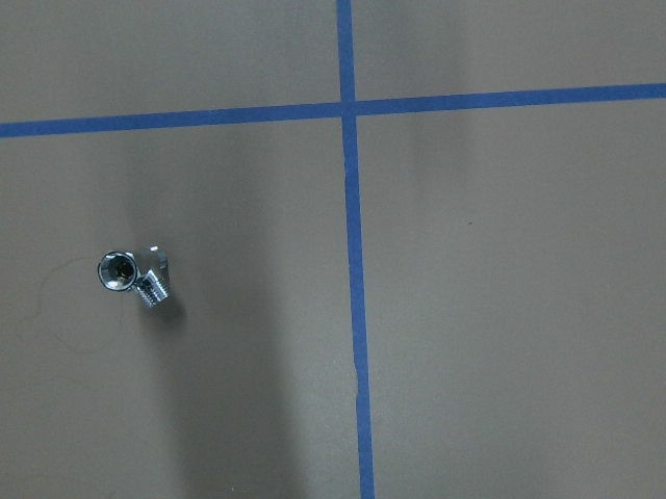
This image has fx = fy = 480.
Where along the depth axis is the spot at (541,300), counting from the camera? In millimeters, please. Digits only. 345
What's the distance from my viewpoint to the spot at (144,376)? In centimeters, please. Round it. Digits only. 35
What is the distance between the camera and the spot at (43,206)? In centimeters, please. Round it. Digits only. 34
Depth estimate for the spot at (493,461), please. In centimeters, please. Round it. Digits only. 36
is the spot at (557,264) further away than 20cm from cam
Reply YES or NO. YES.
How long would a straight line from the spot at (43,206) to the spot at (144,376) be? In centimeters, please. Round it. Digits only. 14
